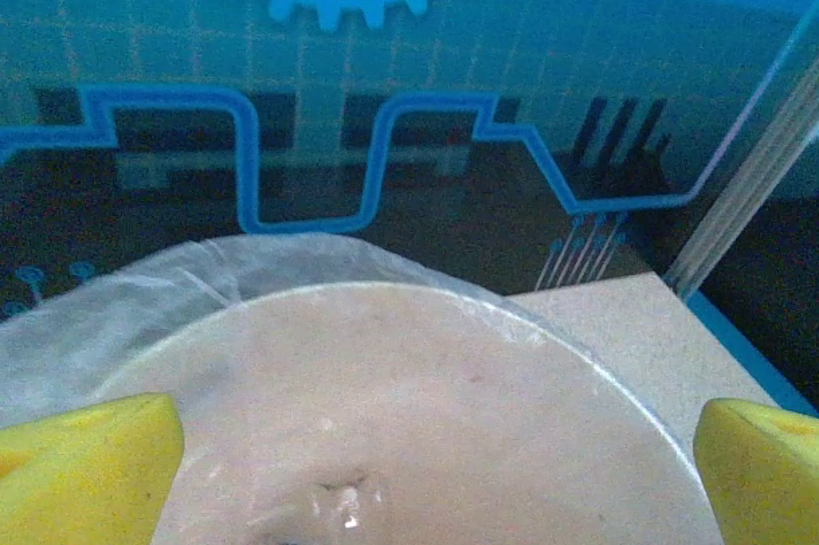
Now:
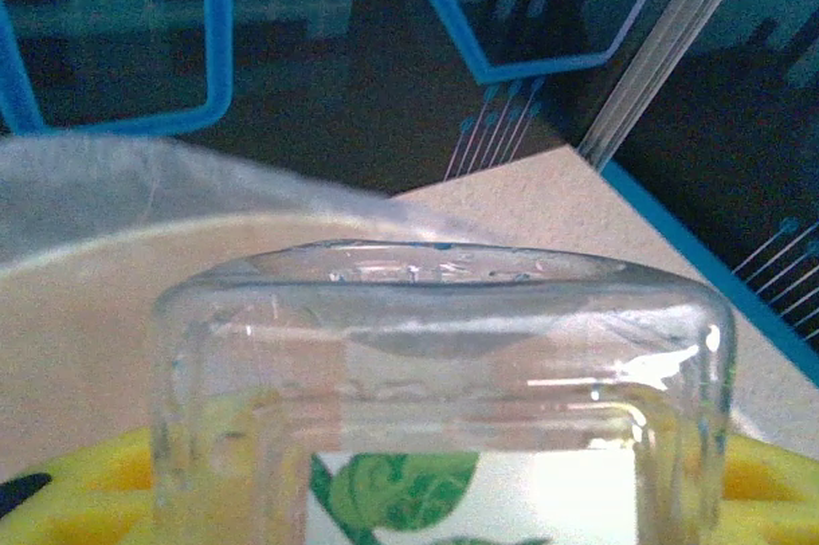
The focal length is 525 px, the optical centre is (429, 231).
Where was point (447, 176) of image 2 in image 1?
[538, 287]
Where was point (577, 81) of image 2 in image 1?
[661, 217]
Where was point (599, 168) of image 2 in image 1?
[685, 296]
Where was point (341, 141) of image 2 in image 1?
[451, 250]
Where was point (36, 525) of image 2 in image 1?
on the gripper
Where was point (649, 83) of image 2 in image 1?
[731, 223]
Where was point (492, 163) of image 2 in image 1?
[579, 280]
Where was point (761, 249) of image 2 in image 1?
out of view
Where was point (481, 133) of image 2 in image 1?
[569, 253]
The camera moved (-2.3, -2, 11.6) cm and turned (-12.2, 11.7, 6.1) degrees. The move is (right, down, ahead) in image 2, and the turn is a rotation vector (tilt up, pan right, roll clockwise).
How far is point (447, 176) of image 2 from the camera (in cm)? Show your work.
Same point in image 1: (538, 287)
Lens distortion: small
With the camera's turn undone = (538, 287) rotated by (12.2, -11.7, -6.1) degrees = (428, 169)
Disparity in x = 428 − 447 = -19 px
Pixels from centre = 428 − 429 = -1 px
Depth = (focal length × move right − pixels from centre × move ahead) ÷ disparity = (525 × (-2.3) − (-1) × 11.6) ÷ (-19) = (-1207.5 − (-11.6)) ÷ (-19) = -1195.9 ÷ (-19) = 62.9 cm
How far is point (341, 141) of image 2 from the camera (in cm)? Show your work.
Same point in image 1: (451, 250)
Lens distortion: small
With the camera's turn undone = (451, 250) rotated by (12.2, -11.7, -6.1) degrees = (338, 140)
Disparity in x = 338 − 341 = -3 px, too small to triangulate
Depth by eye ≈ 47.9 cm
